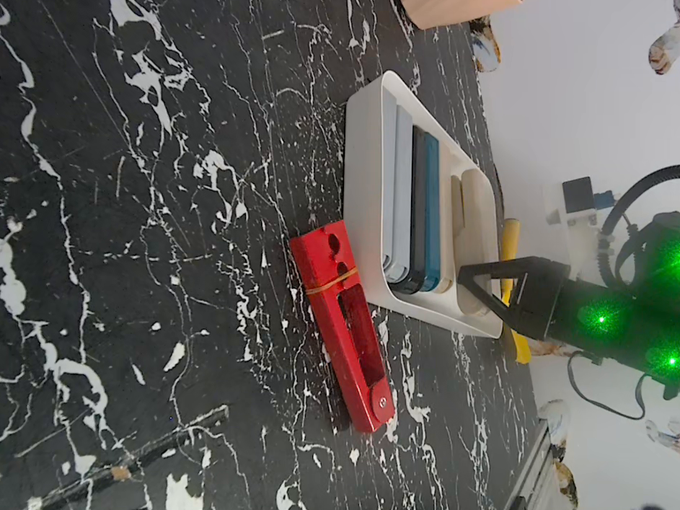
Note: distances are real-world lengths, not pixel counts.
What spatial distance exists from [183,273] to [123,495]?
99mm

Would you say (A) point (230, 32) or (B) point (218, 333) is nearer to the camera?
(B) point (218, 333)

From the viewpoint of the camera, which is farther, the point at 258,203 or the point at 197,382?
the point at 258,203

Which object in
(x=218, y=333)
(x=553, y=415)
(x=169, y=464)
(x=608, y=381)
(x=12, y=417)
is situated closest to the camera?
(x=12, y=417)

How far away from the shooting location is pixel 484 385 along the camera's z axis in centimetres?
58.2

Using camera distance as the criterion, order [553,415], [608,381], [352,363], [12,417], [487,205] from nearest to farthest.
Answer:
[12,417], [352,363], [487,205], [608,381], [553,415]

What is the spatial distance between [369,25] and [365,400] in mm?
334

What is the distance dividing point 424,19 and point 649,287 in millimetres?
375

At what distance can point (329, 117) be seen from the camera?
1.295 feet

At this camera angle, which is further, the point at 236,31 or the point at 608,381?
the point at 608,381

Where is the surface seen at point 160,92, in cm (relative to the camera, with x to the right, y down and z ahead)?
(-9.3, -8.0, 27.0)

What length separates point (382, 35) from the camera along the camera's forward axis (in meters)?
0.493

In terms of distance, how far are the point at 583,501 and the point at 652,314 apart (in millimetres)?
579

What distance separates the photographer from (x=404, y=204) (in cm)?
39.4

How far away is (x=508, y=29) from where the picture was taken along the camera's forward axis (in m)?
0.764

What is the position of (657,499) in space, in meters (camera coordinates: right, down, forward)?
(0.504, 0.364, 0.706)

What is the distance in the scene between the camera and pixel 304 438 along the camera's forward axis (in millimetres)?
317

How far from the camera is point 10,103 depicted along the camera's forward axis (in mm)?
212

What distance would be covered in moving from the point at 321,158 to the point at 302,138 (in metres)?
0.024

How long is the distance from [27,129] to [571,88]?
2.385 ft

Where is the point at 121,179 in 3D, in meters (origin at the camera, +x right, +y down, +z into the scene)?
(-0.102, -0.033, 0.245)

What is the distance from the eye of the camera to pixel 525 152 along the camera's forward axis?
0.766 metres

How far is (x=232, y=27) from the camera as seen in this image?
0.321 m
